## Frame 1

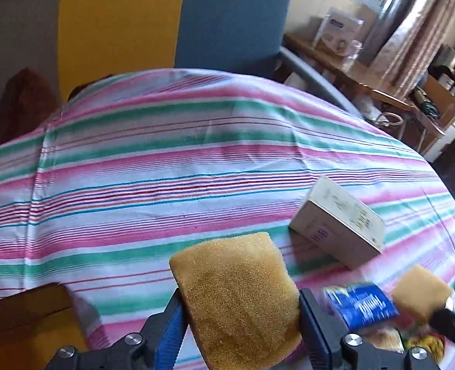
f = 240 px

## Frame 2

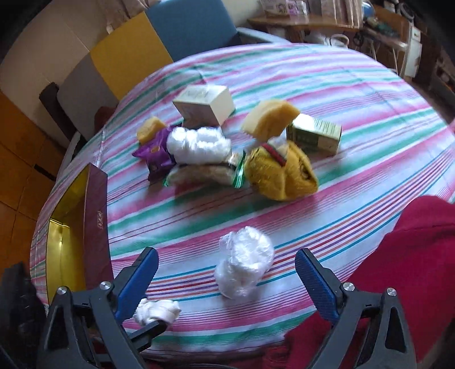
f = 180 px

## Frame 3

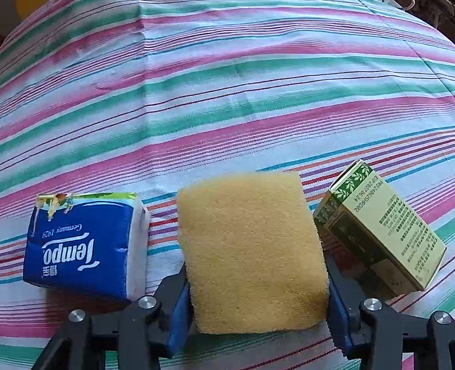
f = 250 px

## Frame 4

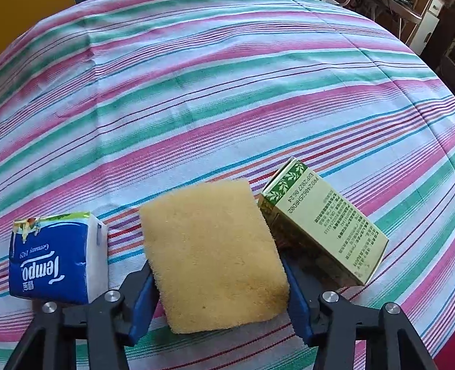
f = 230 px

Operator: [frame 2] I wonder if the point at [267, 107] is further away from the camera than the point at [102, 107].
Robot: No
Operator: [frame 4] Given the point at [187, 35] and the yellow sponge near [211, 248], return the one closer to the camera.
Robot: The yellow sponge near [211, 248]
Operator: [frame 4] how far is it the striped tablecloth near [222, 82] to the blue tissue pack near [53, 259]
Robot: 0.181 metres
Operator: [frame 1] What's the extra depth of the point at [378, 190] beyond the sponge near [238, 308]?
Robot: 0.247 metres
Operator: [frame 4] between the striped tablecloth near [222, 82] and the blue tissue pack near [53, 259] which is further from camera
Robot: The striped tablecloth
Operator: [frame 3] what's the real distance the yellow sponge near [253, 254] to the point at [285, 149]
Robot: 0.087 metres
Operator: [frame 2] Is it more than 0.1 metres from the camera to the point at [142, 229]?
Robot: Yes
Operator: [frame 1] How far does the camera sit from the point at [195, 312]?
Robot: 0.097 metres
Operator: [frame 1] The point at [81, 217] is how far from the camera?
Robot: 0.204 metres
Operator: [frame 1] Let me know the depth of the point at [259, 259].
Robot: 0.113 metres
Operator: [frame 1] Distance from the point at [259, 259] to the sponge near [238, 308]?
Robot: 0.027 metres
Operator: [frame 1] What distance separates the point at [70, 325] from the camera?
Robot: 0.136 metres
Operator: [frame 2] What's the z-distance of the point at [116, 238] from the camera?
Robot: 0.242 metres
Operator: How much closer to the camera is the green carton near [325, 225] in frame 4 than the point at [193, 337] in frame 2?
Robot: 0.052 metres
